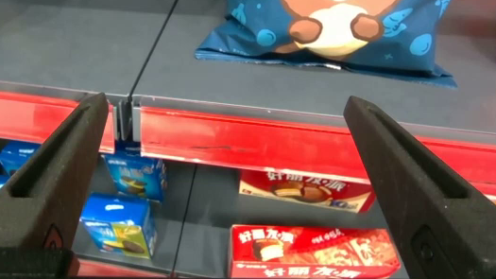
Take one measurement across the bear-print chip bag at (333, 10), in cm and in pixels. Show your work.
Physical size ≈ 15.5 cm
Opposite edges: (227, 7), (441, 15)
Apparent size = sqrt((441 - 227)^2 + (15 - 7)^2) = 214 px
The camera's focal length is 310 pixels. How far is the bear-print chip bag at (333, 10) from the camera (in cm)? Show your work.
Distance = focal length * physical size / apparent size = 310 * 15.5 / 214 = 22.5 cm
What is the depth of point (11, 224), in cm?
6.5
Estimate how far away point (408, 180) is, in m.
0.085
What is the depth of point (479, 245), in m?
0.064
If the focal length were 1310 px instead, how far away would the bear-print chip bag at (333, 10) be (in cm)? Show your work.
Distance = focal length * physical size / apparent size = 1310 * 15.5 / 214 = 94.9 cm
